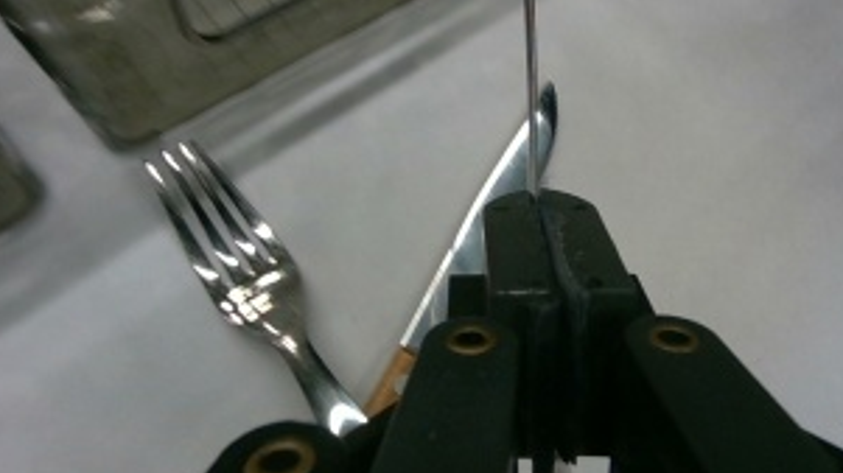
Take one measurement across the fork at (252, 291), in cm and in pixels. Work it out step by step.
Physical size ≈ 2.4 cm
Edge pixels: (222, 315), (293, 261)
Apparent size = √((293 − 222)² + (315 − 261)²) = 89 px
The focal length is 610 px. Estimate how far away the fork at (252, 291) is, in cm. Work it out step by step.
Depth = focal length × physical size ÷ apparent size = 610 × 2.4 ÷ 89 = 16.4 cm
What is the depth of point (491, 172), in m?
0.205
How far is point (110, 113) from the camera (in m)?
0.168
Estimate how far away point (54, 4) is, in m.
0.130
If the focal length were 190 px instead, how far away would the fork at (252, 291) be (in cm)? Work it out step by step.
Depth = focal length × physical size ÷ apparent size = 190 × 2.4 ÷ 89 = 5.1 cm
